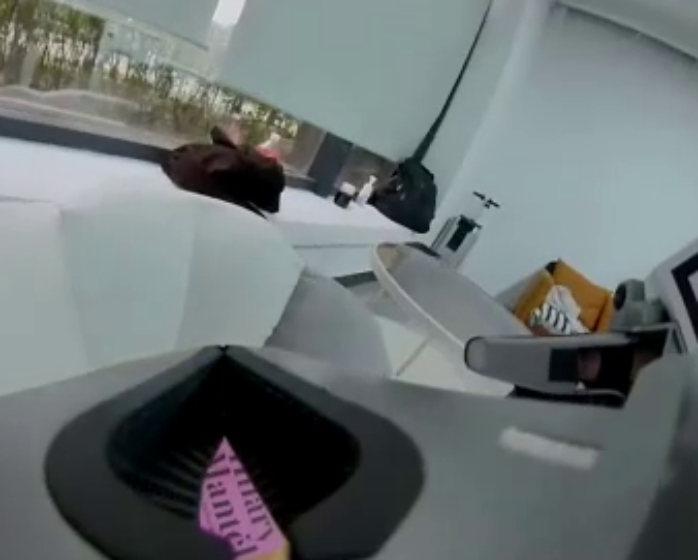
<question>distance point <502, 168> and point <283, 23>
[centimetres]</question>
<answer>255.1 cm</answer>
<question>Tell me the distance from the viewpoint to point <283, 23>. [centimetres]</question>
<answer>68.6 cm</answer>
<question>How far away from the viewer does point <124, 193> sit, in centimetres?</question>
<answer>39.5 cm</answer>
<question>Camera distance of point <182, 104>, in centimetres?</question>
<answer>75.5 cm</answer>
